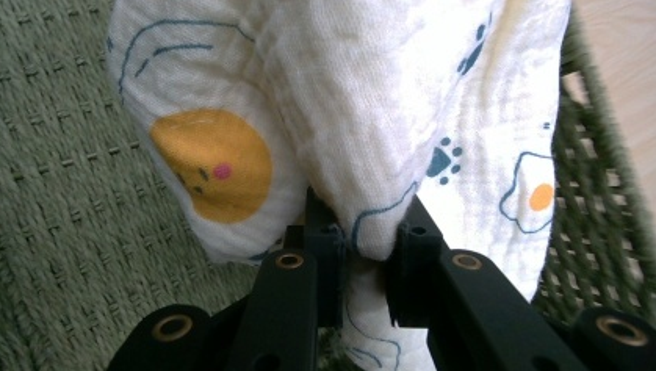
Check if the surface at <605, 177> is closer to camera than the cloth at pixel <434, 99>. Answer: no
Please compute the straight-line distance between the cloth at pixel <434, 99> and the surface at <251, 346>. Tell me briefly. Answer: roughly 6.7 cm
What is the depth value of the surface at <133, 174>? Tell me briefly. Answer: Maybe 18.2 cm.
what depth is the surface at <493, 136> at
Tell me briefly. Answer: Estimated at 11.8 cm.
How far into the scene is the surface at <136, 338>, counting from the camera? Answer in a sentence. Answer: It's 5.3 cm away.
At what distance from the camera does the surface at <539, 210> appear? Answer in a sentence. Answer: The surface at <539, 210> sits about 11.8 cm away.
